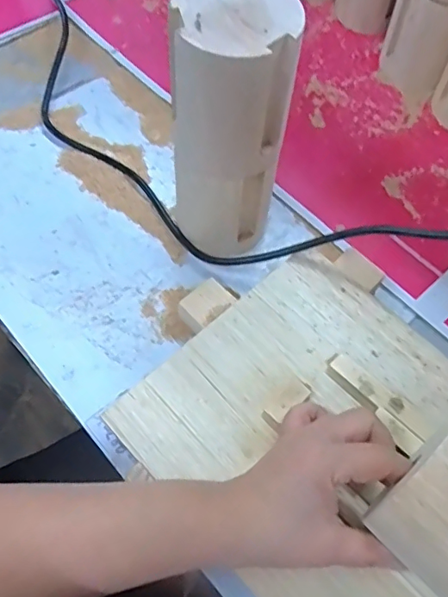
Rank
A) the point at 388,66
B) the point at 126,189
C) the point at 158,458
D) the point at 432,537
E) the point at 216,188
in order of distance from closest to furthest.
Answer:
the point at 432,537 → the point at 158,458 → the point at 216,188 → the point at 126,189 → the point at 388,66

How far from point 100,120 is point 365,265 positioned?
30.3 centimetres

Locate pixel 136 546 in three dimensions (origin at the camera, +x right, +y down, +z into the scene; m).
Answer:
(-0.045, 0.127, 0.272)

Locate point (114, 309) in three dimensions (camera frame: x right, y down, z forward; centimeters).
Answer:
(-8.9, 0.9, 43.7)

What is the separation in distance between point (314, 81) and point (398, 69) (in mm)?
90

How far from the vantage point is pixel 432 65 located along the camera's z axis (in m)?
0.55

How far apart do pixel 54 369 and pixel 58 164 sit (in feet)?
0.68

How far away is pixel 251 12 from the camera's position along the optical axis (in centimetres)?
31.6

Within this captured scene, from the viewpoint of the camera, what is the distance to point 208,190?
1.312 ft

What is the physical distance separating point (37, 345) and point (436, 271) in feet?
1.12

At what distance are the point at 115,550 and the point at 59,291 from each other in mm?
231

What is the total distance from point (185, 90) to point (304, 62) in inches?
12.14

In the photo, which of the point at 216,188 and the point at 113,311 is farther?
the point at 113,311

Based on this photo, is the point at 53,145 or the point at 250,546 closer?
the point at 250,546

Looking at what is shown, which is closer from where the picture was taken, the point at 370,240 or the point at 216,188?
the point at 216,188

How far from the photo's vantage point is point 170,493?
294 millimetres

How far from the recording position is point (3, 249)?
1.502ft

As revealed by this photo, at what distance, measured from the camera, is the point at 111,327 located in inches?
16.86

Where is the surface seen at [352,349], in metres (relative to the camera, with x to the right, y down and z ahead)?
(0.095, 0.038, 0.393)

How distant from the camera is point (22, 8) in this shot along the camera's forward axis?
0.61 meters

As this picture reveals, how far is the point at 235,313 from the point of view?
40.3 centimetres

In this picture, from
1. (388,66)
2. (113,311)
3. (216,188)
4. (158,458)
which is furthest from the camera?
(388,66)

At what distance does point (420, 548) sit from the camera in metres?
0.26
